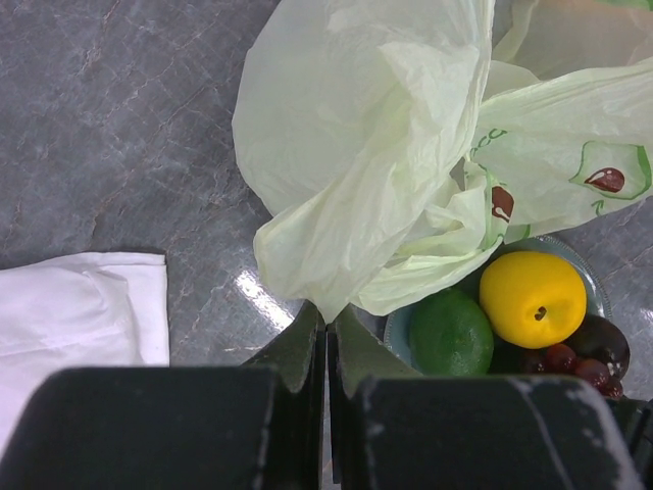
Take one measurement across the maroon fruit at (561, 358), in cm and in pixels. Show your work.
Real size ≈ 2.3 cm
Opposite edges: (544, 358), (575, 358)
Apparent size = 575 - 544 = 31 px
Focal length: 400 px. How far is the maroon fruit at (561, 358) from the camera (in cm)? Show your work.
Depth = focal length × real size / apparent size = 400 × 2.3 / 31 = 29.7 cm
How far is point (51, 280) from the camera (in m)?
0.306
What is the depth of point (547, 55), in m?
0.329
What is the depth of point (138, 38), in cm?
31.2
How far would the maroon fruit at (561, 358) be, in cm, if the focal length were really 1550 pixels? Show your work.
Depth = focal length × real size / apparent size = 1550 × 2.3 / 31 = 115.0 cm
